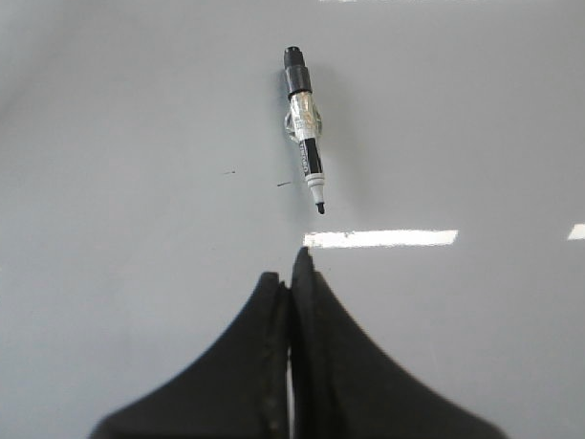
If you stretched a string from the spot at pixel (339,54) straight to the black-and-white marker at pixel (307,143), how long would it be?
approx. 10cm

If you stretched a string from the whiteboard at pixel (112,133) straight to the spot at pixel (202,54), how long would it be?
approx. 10cm

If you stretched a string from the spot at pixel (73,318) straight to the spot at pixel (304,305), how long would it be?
approx. 31cm

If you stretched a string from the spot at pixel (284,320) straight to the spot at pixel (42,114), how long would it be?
approx. 36cm

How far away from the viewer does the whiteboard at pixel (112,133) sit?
approx. 38cm

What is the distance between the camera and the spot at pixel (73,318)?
approx. 36cm

